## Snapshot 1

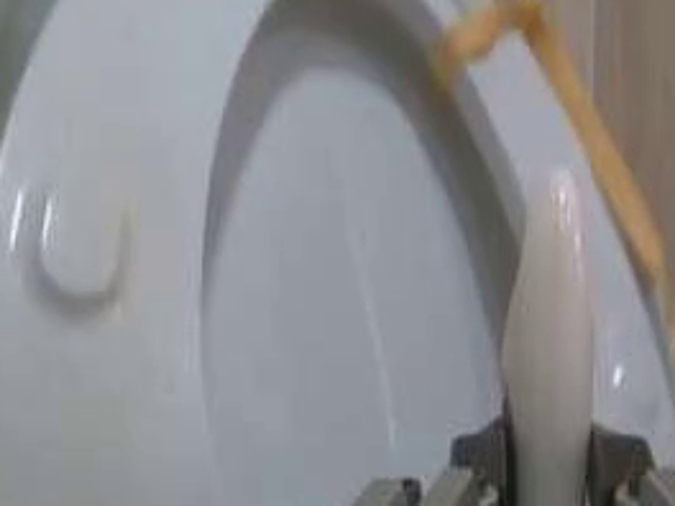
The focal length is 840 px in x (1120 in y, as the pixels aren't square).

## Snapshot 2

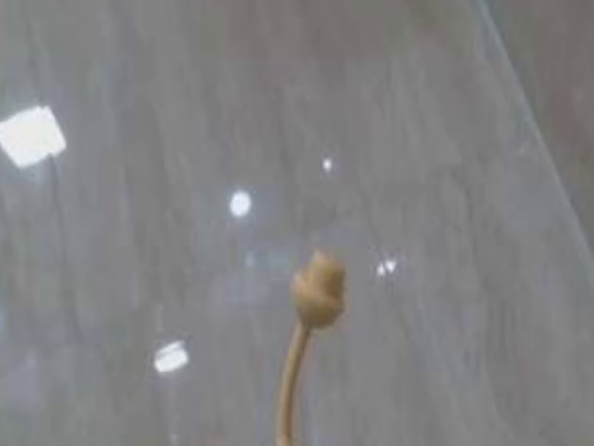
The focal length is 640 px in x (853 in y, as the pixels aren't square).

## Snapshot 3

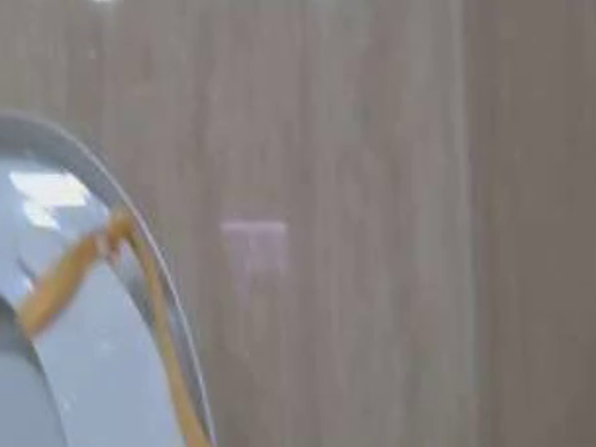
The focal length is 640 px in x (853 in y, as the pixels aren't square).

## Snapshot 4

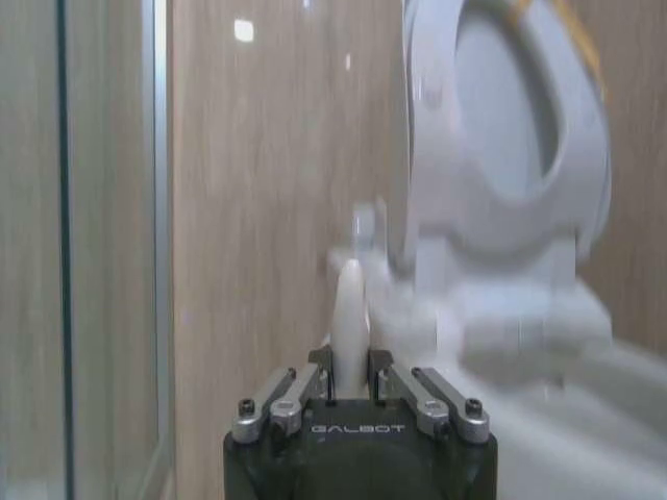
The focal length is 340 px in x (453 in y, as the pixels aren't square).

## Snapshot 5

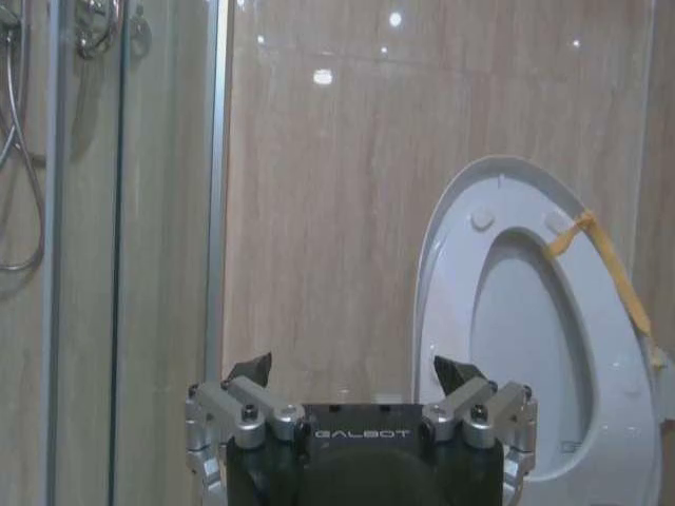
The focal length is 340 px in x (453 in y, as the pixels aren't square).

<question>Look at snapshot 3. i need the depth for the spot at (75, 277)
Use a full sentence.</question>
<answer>The spot at (75, 277) appears at a camera distance of 16.6 inches.</answer>
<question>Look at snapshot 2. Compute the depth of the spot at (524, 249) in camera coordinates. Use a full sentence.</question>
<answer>The photo places the spot at (524, 249) at a depth of 24.3 inches.</answer>
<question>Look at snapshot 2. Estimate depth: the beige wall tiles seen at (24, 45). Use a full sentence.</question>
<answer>The distance between the lens and the beige wall tiles seen at (24, 45) is 28.6 inches.</answer>
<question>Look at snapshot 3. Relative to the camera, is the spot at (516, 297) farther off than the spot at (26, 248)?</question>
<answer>Yep</answer>
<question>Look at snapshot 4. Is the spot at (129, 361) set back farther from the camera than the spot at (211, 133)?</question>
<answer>Nope</answer>
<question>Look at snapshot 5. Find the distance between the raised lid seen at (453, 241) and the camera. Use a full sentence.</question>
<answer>The scene depth at the raised lid seen at (453, 241) is 22.9 inches.</answer>
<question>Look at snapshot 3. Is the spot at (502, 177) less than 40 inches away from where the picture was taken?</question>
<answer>Yep</answer>
